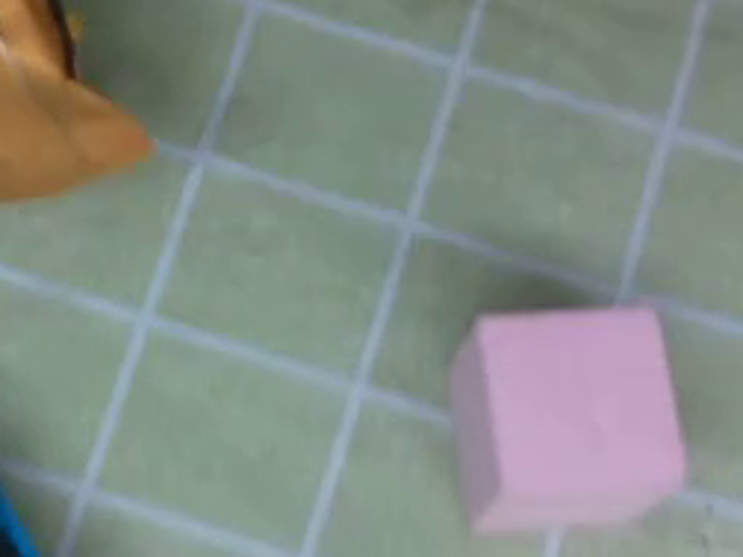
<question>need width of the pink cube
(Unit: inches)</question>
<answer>A gripper closing on the pink cube needs an opening of about 1.8 inches.</answer>
